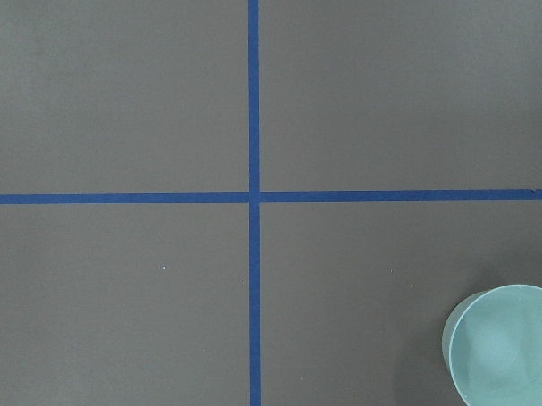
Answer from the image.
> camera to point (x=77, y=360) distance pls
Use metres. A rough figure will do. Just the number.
0.39
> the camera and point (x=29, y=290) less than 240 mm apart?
No.
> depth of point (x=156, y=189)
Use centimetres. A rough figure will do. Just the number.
40
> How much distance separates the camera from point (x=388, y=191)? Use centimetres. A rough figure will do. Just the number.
40
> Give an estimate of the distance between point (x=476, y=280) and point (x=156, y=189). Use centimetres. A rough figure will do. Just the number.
32
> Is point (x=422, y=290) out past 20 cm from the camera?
Yes.
